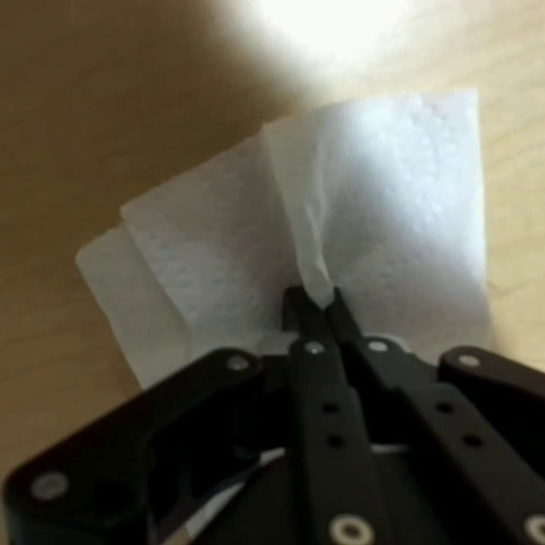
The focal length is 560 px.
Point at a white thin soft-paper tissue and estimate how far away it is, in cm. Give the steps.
Position in the image: (404, 203)
Edges: (76, 260), (484, 220)
Size in pixels = √((484 - 76)² + (260 - 220)²) = 410 px
Actual size ≈ 12.4 cm
Depth = focal length × actual size / size in pixels = 560 × 12.4 / 410 = 16.9 cm
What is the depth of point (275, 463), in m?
0.094
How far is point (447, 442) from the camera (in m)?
0.088
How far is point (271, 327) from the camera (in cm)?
17.2
